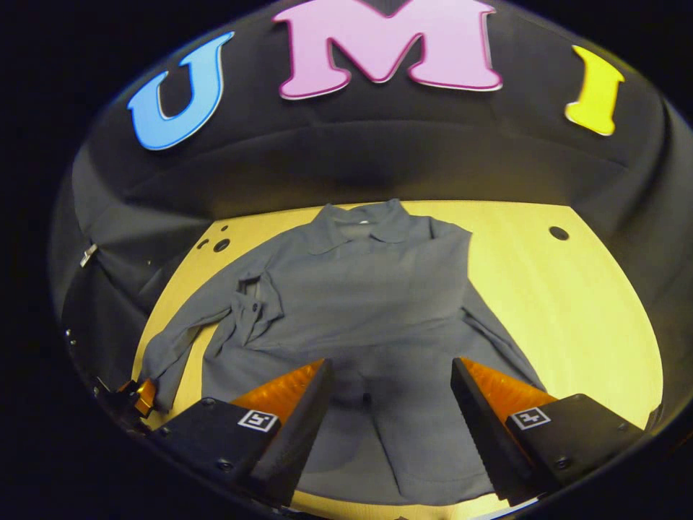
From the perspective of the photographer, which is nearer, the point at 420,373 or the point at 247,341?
the point at 420,373

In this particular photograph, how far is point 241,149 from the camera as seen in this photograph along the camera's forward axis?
401 mm

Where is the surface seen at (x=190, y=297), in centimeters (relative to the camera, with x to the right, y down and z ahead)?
(-35.5, 8.9, 42.4)

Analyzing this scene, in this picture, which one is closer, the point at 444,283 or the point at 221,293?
the point at 444,283

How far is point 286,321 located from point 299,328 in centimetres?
3.1

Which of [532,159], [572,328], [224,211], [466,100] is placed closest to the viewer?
[572,328]

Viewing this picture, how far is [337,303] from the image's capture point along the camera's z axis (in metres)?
0.35

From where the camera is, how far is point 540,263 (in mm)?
325

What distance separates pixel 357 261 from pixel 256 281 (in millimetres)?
194

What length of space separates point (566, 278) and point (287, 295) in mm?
515

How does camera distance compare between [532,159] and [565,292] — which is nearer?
[565,292]

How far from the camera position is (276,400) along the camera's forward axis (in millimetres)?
90

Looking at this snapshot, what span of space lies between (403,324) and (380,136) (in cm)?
36.9

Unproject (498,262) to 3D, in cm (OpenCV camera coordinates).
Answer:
(27.4, 0.4, 35.5)

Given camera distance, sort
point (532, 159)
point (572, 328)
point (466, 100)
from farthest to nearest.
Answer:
point (532, 159) → point (466, 100) → point (572, 328)

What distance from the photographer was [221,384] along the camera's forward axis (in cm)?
27.4

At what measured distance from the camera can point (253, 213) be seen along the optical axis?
0.62m

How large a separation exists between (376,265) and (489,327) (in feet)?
0.72

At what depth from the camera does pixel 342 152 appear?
0.41 m

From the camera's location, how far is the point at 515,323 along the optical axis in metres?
0.26

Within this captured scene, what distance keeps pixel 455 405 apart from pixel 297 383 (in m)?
0.21

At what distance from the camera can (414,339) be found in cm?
28.0

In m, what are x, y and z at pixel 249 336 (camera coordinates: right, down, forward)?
(-0.158, 0.132, 0.326)
